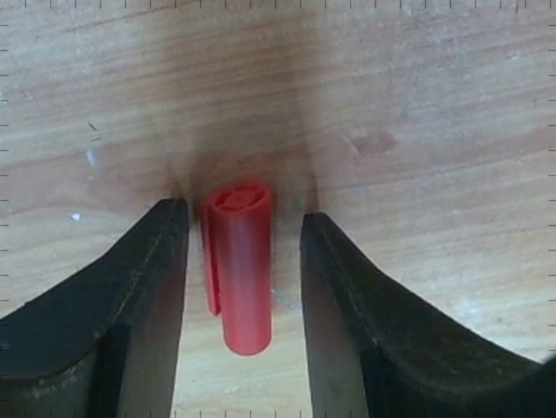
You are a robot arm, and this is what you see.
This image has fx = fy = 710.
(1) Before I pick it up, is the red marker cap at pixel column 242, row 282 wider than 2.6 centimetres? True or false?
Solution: false
